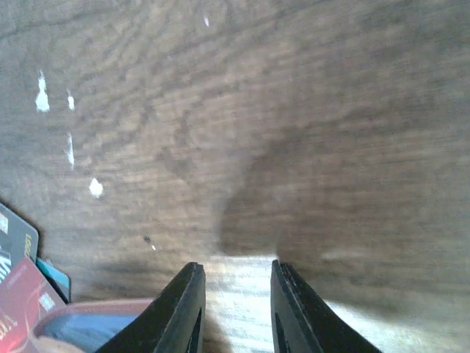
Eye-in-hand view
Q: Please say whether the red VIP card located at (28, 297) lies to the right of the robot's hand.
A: No.
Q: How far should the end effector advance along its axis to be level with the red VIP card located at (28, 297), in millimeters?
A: 43 mm.
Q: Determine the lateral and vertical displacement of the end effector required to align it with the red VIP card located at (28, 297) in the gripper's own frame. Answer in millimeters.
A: Left by 118 mm and down by 58 mm.
